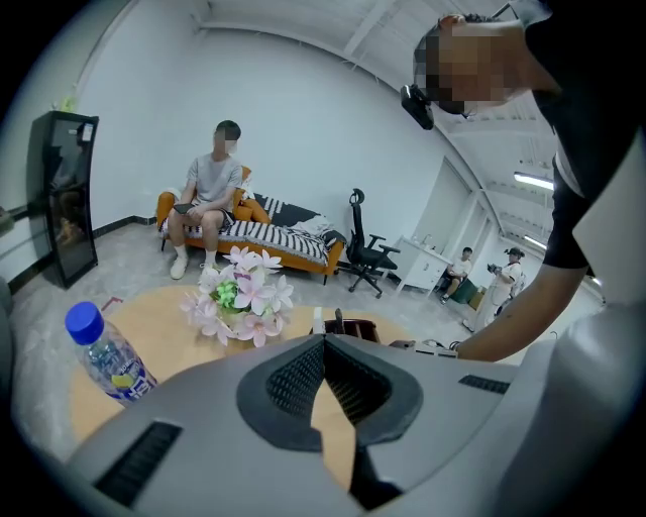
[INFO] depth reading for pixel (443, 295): 2.61 m
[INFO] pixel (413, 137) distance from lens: 1.68 m
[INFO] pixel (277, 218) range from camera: 1.67 m
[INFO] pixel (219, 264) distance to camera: 1.25 m
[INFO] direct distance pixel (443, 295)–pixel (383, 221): 2.09 m
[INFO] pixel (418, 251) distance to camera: 2.02 m
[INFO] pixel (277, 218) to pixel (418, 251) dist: 1.99 m
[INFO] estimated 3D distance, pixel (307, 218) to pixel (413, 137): 2.00 m
